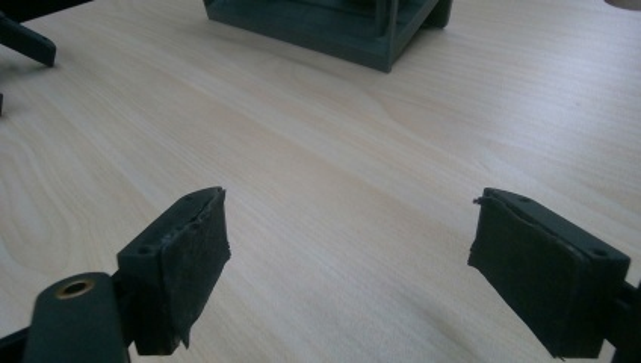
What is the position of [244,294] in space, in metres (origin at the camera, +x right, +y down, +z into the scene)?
(-0.031, 0.046, 0.135)

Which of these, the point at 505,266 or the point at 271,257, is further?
the point at 271,257

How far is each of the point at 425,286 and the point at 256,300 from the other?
0.069m

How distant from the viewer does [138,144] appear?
210 mm

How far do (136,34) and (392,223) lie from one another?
0.339 meters

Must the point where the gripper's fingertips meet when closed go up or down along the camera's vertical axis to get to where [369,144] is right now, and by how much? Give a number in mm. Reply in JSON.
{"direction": "up", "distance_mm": 30}

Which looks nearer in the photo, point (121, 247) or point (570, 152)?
point (121, 247)

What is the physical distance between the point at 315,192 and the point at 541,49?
0.719ft

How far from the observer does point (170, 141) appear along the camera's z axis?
208 mm

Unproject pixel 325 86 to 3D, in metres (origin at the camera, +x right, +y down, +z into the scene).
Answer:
(0.005, -0.069, 0.235)

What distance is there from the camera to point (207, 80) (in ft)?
0.843

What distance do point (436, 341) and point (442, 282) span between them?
0.077 ft

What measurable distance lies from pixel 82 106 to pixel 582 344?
0.312 m

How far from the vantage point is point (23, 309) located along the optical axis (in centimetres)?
13.7

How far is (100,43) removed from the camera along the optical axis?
332 mm

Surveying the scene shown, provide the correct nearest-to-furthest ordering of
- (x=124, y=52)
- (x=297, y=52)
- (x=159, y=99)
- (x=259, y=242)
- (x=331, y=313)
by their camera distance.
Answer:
1. (x=331, y=313)
2. (x=259, y=242)
3. (x=159, y=99)
4. (x=297, y=52)
5. (x=124, y=52)

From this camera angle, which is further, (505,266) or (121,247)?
(121,247)

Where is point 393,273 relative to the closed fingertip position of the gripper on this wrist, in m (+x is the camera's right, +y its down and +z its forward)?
(0.022, 0.029, 0.024)

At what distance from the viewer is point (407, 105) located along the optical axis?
21.4 centimetres

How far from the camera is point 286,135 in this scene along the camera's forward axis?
0.202 metres

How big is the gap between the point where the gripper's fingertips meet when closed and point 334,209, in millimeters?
49

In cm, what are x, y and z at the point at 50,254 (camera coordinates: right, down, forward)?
(-12.9, 3.5, 15.6)

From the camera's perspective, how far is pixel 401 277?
135mm

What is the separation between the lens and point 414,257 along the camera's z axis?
0.140m

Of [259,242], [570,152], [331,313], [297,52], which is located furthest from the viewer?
[297,52]

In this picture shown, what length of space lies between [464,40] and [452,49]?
0.020 meters

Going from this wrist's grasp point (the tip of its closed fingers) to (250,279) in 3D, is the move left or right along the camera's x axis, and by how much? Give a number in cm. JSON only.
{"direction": "left", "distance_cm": 3.8}
